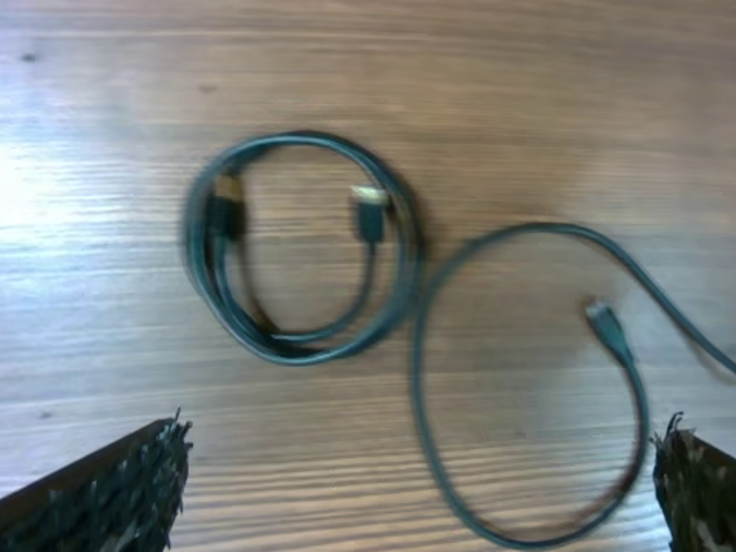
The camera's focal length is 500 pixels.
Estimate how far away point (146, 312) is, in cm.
26.0
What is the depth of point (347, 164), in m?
0.276
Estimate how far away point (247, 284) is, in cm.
26.9
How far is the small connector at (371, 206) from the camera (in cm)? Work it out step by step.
True size ≈ 3.3 cm
Edges: (371, 186), (371, 244)
Size in pixels = 244 − 186 = 58 px
Distance from the camera = focal length × true size ÷ size in pixels = 500 × 3.3 ÷ 58 = 28.4 cm
